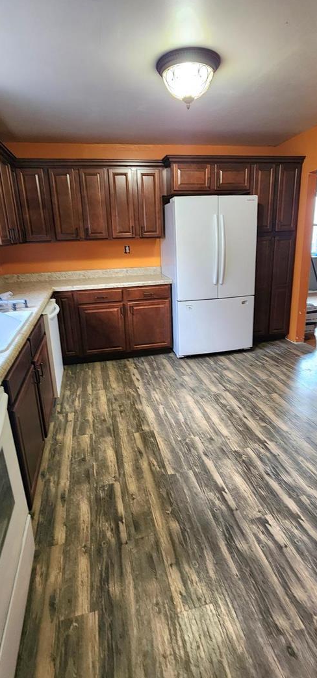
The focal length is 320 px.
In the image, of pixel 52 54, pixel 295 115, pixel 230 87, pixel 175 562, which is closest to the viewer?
pixel 175 562

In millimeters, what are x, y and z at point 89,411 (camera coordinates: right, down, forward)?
(-569, 596, 2673)

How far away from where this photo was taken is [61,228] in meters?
3.37

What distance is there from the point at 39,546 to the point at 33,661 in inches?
17.4

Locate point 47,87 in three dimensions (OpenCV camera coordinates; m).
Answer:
(-0.78, -1.77, 2.15)

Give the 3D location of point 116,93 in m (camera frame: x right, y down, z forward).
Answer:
(-0.31, -1.84, 2.28)

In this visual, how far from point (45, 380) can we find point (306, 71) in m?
2.82

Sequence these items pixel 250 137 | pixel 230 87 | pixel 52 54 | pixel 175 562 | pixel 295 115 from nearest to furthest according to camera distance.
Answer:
pixel 175 562 < pixel 52 54 < pixel 230 87 < pixel 295 115 < pixel 250 137

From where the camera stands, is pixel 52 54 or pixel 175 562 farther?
pixel 52 54

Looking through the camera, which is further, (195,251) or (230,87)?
(195,251)

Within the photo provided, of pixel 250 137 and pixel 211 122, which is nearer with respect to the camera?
pixel 211 122

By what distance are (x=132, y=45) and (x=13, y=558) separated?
2.54 m

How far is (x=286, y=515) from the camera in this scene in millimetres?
1667

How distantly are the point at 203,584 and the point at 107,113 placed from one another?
3302mm

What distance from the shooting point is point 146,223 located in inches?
140

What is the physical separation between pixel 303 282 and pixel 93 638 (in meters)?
3.76

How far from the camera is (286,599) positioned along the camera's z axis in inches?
51.7

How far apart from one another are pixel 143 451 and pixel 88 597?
0.91m

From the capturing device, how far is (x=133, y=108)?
256 cm

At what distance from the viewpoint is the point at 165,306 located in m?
3.63

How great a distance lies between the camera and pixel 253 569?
55.9 inches

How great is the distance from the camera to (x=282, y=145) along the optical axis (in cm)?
384

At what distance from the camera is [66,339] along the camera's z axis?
137 inches
